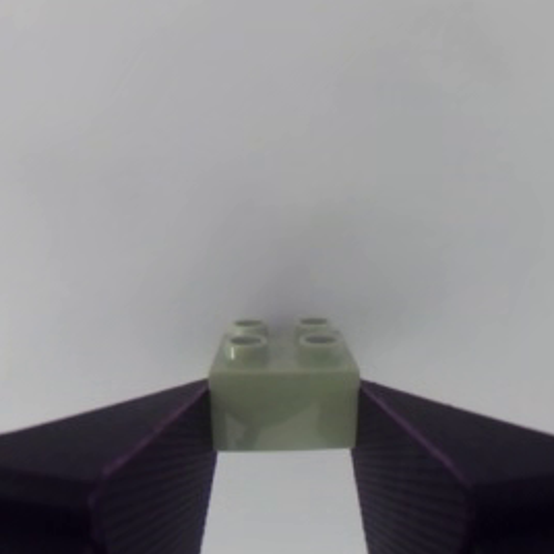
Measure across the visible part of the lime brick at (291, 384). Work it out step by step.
Actual span ≈ 3.0 cm
Edge pixels: (209, 387), (358, 382)
Span in the image = √((358 − 209)² + (387 − 382)²) = 149 px
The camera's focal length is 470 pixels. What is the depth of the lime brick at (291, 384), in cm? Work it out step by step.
Depth = focal length × actual span / span in the image = 470 × 3.0 / 149 = 9.5 cm
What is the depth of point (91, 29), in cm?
11.7
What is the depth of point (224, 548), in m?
0.14
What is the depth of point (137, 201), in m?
0.12
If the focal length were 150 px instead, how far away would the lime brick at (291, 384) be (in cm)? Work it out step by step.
Depth = focal length × actual span / span in the image = 150 × 3.0 / 149 = 3.0 cm
